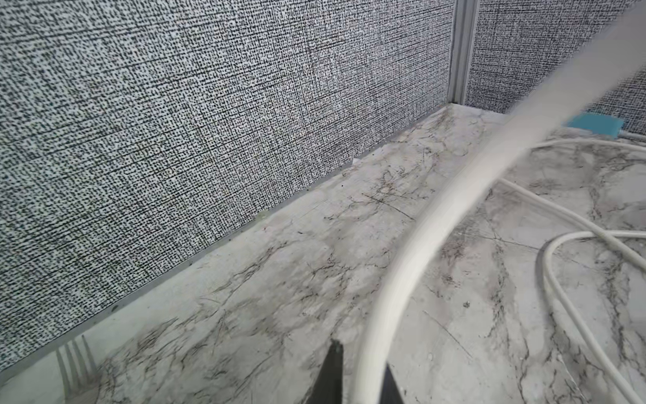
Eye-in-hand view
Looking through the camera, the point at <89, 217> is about 31.8 centimeters away.
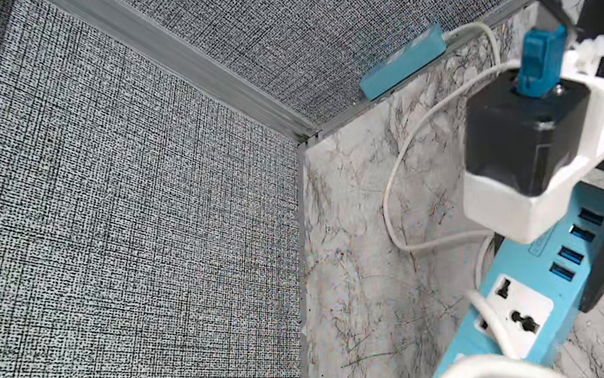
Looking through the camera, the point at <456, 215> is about 52.5 centimeters away.
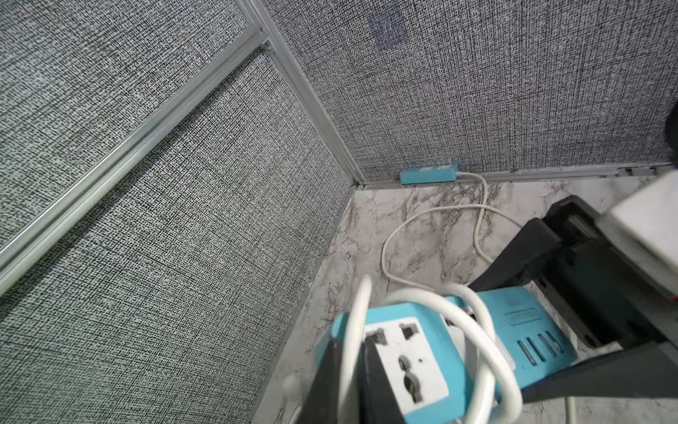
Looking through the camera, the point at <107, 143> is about 36.3 centimeters away.
